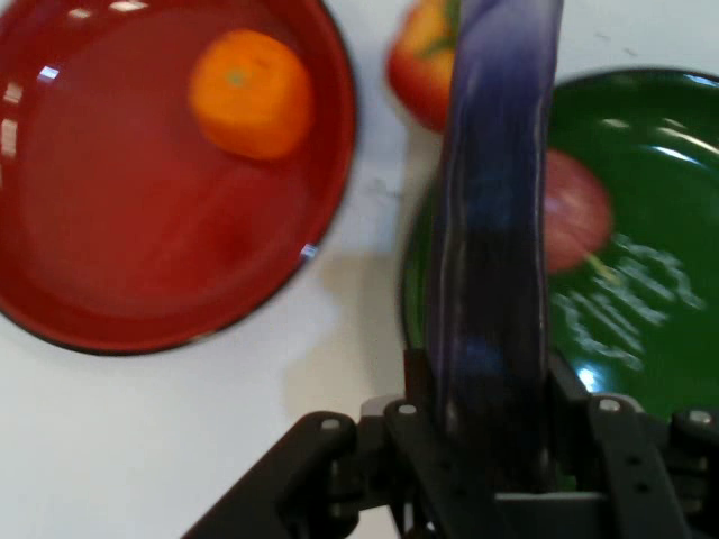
(1) how wide is the orange, more than 5 centimeters?
Solution: Yes
(2) Need the farther of the green plate near <664, 101> and the eggplant from the camera. Answer in a sentence.
Solution: That's the green plate.
(3) Depth of the red plate near <101, 258> from the viewer? Tell me briefly.
Solution: 40.2 centimeters.
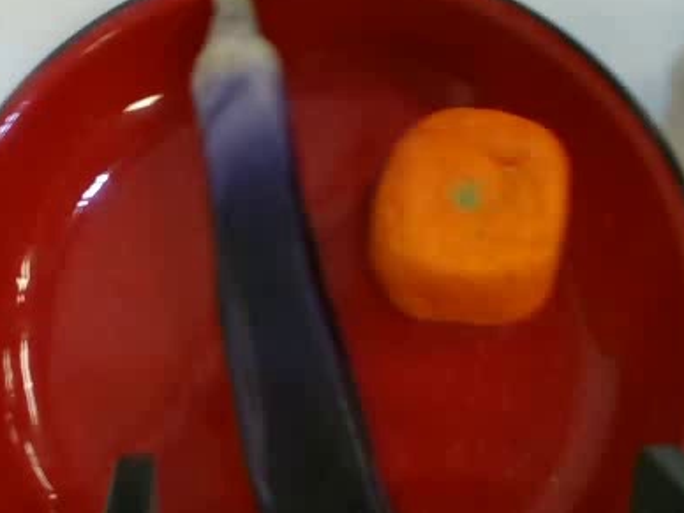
(4) Need the farther of the orange and the red plate from the camera. Answer in a sentence.
Solution: That's the red plate.
(5) Depth of the eggplant from the viewer? Tell me briefly.
Solution: 31.4 centimeters.
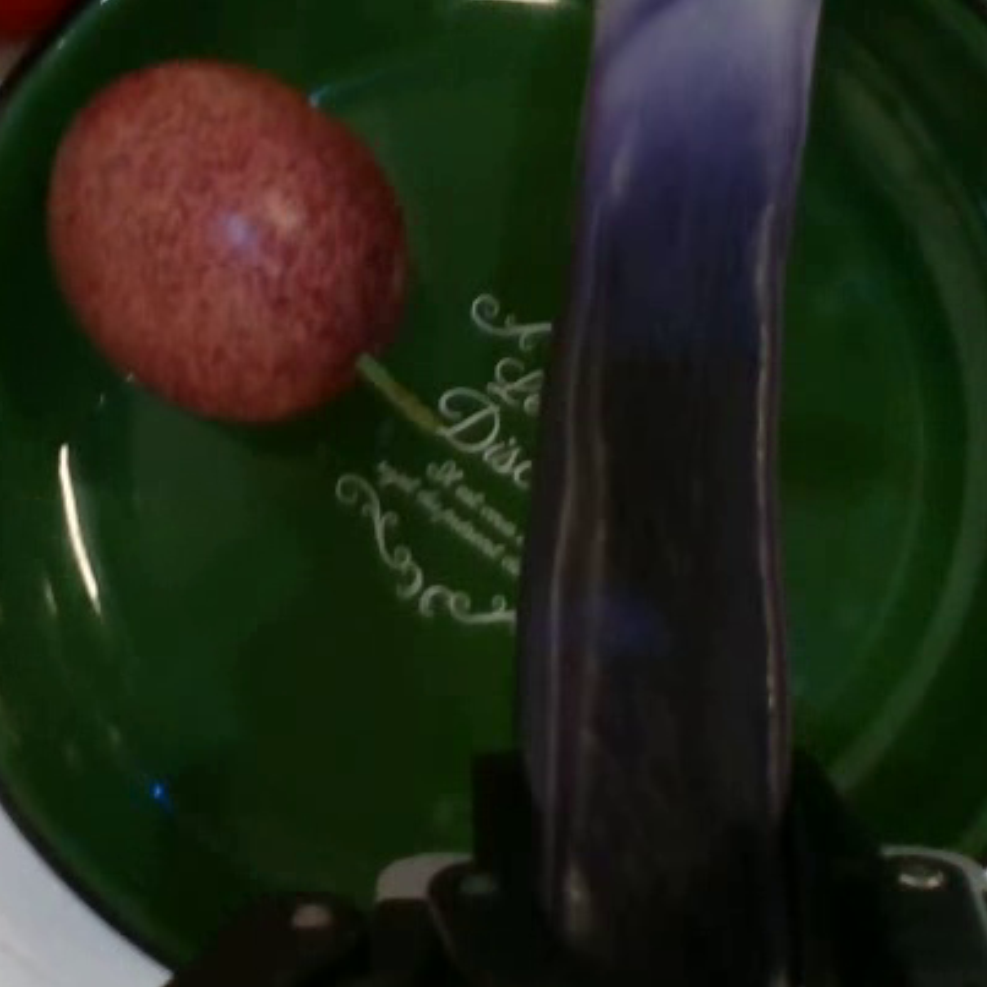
(6) Need the farther of the reddish fruit and the green plate from the camera. Answer in a sentence.
Solution: That's the green plate.
